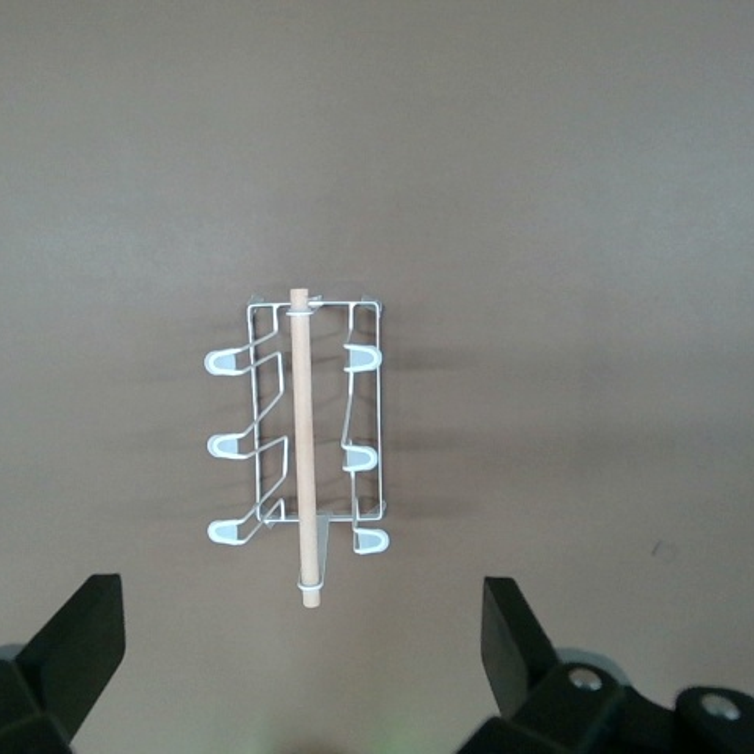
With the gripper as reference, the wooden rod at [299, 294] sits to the left.
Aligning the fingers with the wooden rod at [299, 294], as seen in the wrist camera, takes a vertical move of 102 mm up.
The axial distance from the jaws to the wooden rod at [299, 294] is 290 mm.
